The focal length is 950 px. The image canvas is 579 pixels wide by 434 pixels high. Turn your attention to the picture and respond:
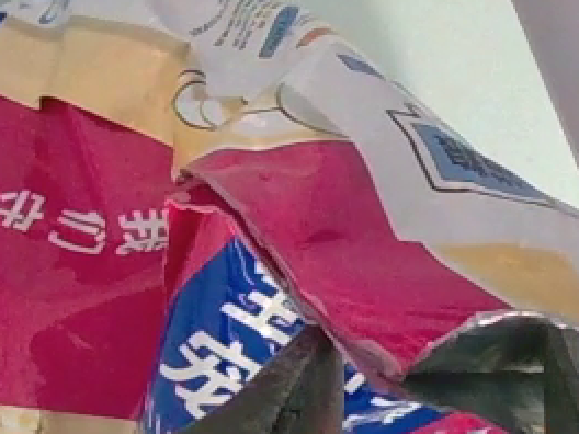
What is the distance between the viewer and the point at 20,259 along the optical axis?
27.8 centimetres

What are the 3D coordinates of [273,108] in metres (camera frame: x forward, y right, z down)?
(0.197, -0.002, -0.022)

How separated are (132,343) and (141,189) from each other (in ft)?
0.146

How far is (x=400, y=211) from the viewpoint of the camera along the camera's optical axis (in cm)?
17.0

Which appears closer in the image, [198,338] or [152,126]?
[198,338]

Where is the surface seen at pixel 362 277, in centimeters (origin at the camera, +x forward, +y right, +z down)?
(15.3, 1.2, 1.0)

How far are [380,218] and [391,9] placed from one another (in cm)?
44.1

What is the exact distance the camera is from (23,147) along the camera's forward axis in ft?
0.958

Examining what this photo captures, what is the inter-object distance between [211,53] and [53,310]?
8.2 cm

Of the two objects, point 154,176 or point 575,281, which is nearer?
point 575,281

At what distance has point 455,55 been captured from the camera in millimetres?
633

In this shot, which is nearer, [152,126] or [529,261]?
[529,261]

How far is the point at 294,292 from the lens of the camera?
149 mm

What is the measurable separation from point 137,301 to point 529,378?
0.463ft

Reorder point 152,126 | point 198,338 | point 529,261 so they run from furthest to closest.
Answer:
1. point 152,126
2. point 198,338
3. point 529,261

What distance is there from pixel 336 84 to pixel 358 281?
0.211 feet

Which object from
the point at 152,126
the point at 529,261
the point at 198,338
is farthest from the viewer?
the point at 152,126

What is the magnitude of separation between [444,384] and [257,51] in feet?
0.388

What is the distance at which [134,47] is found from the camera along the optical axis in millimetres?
281

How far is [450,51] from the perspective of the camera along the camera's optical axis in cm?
63.1

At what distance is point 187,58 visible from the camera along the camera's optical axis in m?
0.264

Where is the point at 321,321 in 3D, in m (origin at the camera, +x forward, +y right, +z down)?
(0.145, 0.005, 0.016)

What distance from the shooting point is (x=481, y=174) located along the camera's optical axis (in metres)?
0.192
